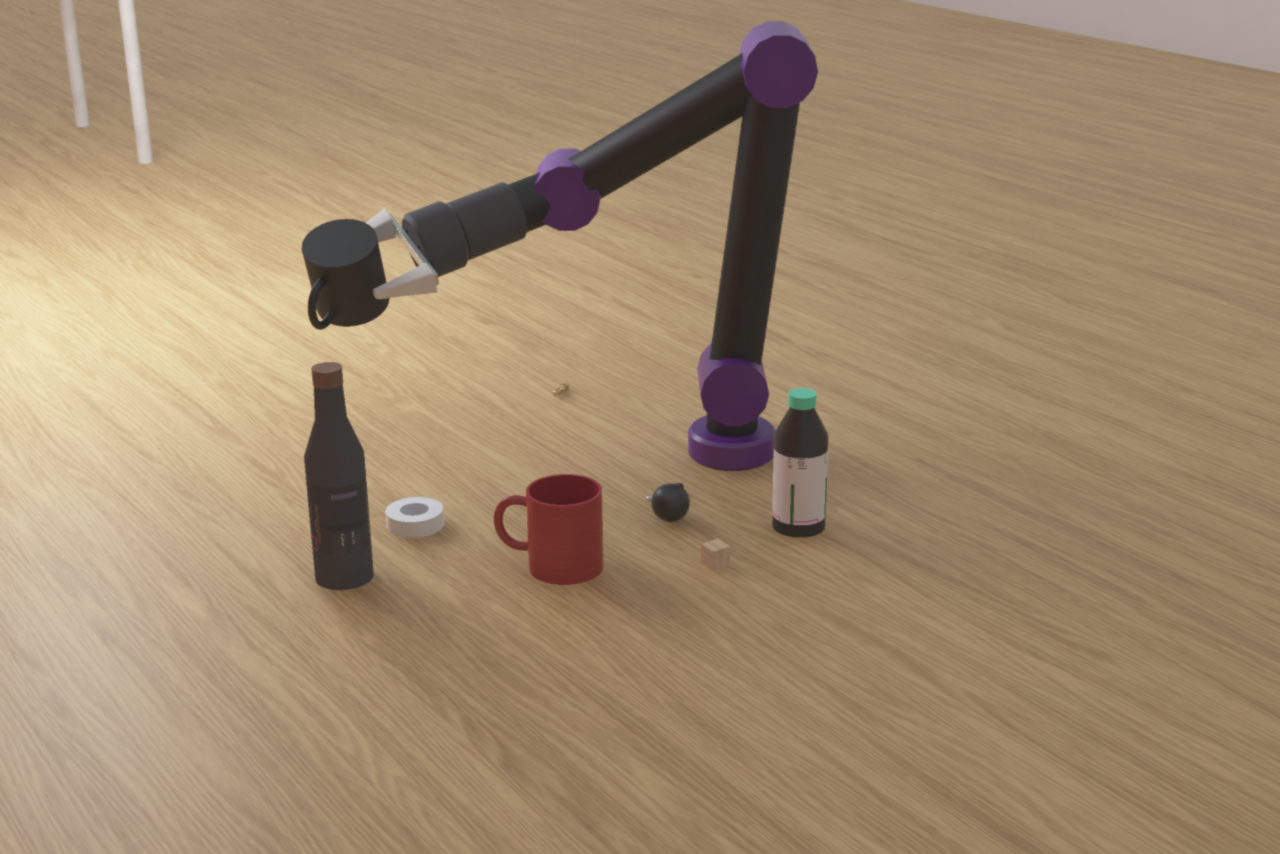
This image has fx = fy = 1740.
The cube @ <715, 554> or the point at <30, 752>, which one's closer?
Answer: point at <30, 752>
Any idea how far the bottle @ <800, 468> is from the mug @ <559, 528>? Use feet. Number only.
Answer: 0.9
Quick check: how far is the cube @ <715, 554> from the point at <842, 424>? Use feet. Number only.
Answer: 1.4
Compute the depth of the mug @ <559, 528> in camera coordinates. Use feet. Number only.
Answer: 5.7
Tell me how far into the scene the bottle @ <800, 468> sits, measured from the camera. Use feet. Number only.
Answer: 6.0
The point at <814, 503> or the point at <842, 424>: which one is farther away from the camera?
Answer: point at <842, 424>
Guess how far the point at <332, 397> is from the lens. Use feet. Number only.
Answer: 5.6
